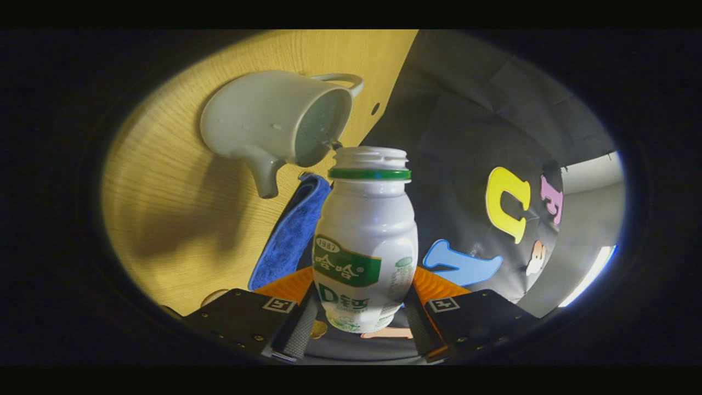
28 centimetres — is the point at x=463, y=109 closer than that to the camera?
Nope
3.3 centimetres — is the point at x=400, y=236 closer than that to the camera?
Nope
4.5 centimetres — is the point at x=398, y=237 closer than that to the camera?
Nope
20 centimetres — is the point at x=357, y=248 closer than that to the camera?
Yep
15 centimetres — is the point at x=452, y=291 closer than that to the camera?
Yep
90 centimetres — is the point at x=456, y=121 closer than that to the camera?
Yep
